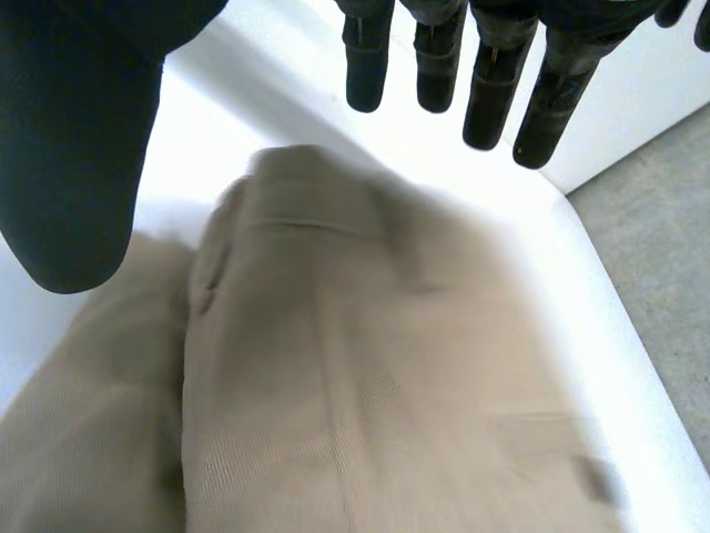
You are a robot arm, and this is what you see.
the point at 621,473 depth: 38.0 centimeters
the point at 689,355 depth: 60.6 centimeters
the point at 680,70 depth: 66.9 centimeters
the point at 336,81 depth: 40.5 centimeters
the point at 270,113 depth: 31.3 centimeters
